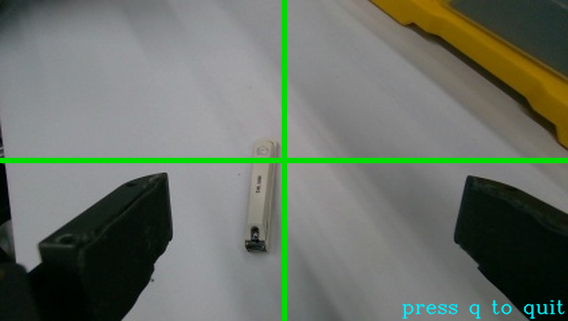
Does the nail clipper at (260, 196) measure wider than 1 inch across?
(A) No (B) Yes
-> A
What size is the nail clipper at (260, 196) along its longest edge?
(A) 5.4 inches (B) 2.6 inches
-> B
